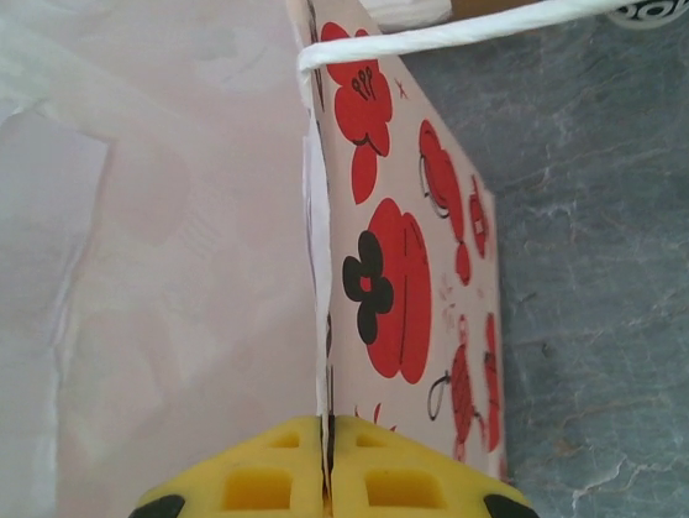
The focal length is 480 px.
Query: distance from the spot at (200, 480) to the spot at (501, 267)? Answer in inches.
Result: approximately 13 in
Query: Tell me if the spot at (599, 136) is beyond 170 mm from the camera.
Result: yes
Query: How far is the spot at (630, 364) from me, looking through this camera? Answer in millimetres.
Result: approximately 314 mm
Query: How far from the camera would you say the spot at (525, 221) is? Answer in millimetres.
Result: approximately 360 mm
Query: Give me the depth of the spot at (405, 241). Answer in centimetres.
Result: approximately 15 cm
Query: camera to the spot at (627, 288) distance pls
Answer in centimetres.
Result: approximately 32 cm
